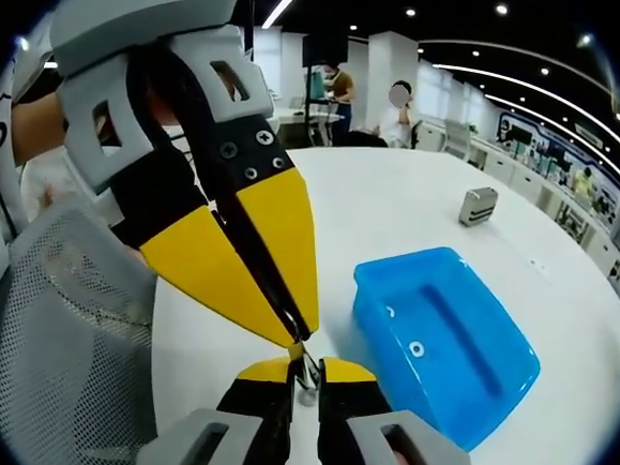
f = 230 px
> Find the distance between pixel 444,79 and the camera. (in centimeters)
Maybe 357.5 cm.
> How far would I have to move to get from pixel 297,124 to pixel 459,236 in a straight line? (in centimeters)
About 201.1 cm apart.
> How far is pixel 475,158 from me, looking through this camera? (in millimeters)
Looks like 2139 mm.
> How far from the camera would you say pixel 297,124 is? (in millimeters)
Roughly 2006 mm.
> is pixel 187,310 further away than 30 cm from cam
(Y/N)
N
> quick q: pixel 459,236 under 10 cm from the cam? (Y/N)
N
